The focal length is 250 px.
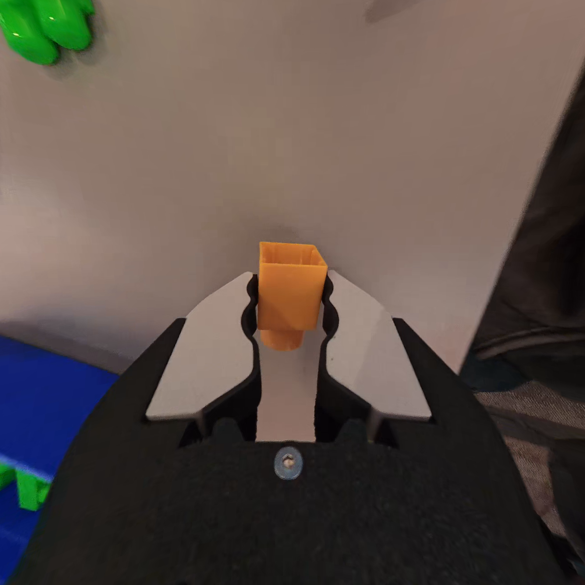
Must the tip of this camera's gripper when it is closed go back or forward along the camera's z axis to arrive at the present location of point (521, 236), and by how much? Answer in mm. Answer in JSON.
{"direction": "forward", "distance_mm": 96}

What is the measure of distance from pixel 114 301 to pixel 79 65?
189 mm

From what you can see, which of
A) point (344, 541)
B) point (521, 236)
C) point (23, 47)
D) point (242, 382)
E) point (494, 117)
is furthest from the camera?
point (521, 236)

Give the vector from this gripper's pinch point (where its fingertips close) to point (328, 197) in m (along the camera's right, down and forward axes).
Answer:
(0.027, -0.059, 0.034)

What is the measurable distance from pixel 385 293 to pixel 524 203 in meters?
0.101

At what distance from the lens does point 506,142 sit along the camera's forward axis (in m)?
0.151

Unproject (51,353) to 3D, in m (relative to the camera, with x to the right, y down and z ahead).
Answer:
(-0.251, 0.064, 0.255)

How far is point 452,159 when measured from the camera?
0.520ft

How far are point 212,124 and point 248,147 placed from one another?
0.107ft

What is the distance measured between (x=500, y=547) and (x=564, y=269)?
0.291 meters

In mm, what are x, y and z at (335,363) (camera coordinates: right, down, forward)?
(13, 22, 75)

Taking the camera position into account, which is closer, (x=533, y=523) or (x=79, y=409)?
(x=533, y=523)

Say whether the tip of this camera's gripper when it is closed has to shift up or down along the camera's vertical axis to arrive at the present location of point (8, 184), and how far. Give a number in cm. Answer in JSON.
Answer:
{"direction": "up", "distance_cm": 8.9}

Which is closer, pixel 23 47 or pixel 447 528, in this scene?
pixel 447 528

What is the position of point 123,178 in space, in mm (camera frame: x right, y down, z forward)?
(-140, -95, 203)

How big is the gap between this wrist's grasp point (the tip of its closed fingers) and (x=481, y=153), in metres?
0.144

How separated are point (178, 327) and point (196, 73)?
0.629 ft

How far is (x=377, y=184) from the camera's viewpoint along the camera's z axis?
170 millimetres

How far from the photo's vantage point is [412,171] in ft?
0.539

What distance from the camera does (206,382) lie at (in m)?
0.069

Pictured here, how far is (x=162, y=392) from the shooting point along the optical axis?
0.218 ft

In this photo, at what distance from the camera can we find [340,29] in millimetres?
155

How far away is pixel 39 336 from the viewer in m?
0.259

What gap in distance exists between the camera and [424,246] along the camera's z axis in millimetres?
173

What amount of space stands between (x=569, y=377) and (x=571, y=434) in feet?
3.162

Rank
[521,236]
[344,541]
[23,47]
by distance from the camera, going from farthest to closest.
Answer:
[521,236]
[23,47]
[344,541]

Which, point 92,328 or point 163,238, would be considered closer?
point 163,238
